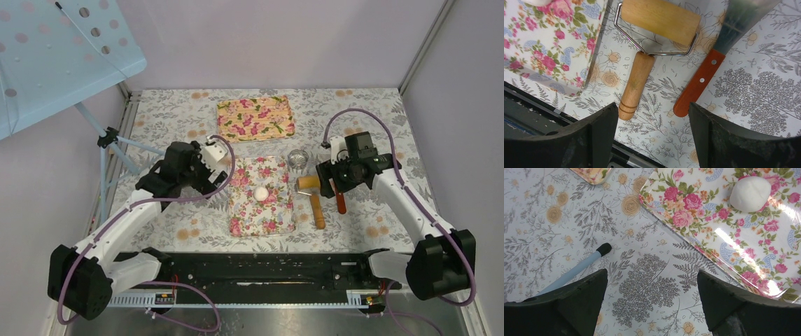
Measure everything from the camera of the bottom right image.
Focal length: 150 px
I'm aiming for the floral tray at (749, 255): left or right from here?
right
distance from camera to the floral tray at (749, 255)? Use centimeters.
24.0 cm
